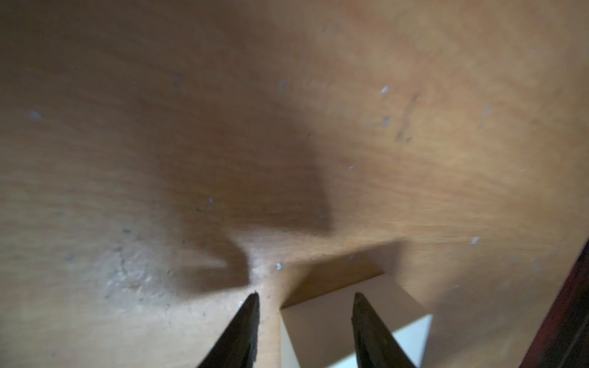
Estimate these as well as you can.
Query: What tool-frame translation puts the tip on the small white box at (316,322) in centimeters? Roughly is fine. Say it as you would aloud.
Result: one centimetre to the right, then two centimetres down, then zero centimetres forward
